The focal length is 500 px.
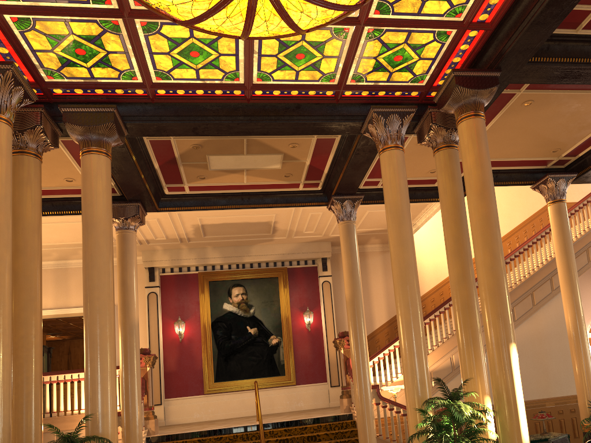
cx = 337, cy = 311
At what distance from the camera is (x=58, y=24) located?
17.2ft

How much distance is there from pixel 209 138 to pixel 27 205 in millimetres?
2879

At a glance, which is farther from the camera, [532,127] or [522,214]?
[522,214]

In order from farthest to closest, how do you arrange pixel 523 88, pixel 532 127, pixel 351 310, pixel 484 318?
pixel 351 310
pixel 532 127
pixel 523 88
pixel 484 318

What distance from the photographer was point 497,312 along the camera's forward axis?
236 inches

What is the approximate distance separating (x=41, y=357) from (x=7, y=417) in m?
1.09

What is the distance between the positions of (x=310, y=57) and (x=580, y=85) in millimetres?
4183

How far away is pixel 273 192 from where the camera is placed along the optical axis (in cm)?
1026

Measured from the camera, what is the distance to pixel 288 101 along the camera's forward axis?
6.99 meters

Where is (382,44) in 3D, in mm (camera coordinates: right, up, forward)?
(536, 3231, 6089)

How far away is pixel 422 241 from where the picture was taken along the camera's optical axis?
1594 cm

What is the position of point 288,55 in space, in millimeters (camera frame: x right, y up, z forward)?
(-611, 3109, 6097)

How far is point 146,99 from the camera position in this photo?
664cm

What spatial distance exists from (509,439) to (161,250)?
11.0 m

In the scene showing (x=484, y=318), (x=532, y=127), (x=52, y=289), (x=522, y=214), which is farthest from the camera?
(x=522, y=214)

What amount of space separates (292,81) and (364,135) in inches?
60.0

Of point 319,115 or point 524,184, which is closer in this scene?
point 319,115

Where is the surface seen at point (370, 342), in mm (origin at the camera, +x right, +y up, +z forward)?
(1074, -966, 15111)

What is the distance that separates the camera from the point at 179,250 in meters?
13.9

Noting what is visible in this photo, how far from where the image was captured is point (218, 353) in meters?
14.0

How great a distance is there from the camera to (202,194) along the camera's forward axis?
32.8 feet

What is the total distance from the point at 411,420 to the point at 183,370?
352 inches

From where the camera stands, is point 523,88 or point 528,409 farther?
point 528,409
